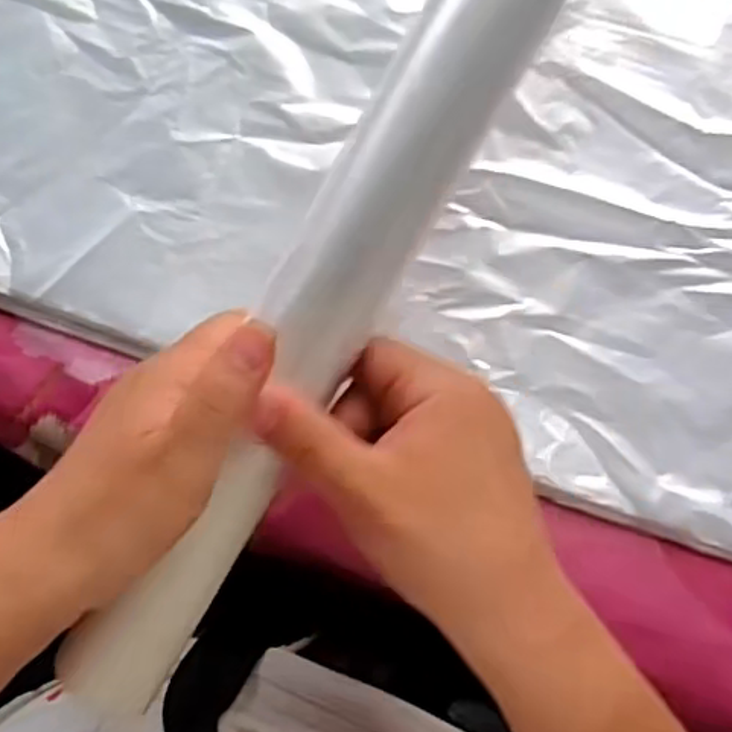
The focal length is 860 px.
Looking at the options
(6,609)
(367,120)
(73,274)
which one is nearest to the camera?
(6,609)

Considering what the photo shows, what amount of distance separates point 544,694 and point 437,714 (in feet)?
0.46

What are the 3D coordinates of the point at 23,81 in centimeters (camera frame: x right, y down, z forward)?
(-15.4, -12.8, 36.2)

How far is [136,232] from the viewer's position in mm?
361

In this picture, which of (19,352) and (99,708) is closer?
(99,708)

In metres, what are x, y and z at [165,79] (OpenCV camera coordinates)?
(-0.090, -0.128, 0.366)

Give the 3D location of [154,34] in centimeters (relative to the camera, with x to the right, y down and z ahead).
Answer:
(-9.5, -14.9, 36.6)

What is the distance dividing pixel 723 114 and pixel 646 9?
0.05 meters

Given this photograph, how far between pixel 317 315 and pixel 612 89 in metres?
0.17

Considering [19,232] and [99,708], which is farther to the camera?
[19,232]

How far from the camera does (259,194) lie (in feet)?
1.20

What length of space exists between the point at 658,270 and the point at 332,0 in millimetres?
179

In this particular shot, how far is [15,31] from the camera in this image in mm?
360

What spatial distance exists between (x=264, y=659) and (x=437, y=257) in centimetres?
19.1

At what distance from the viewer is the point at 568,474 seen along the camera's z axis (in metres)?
0.36

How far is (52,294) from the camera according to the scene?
35.7 centimetres

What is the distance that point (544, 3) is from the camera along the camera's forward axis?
28.4 cm

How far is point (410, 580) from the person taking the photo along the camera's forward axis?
0.28 m

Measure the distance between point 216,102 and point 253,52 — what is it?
0.090 feet

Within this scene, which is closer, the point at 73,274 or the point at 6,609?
the point at 6,609

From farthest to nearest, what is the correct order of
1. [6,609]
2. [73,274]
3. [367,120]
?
1. [73,274]
2. [367,120]
3. [6,609]

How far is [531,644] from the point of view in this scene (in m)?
0.27

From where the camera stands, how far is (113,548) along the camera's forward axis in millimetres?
251
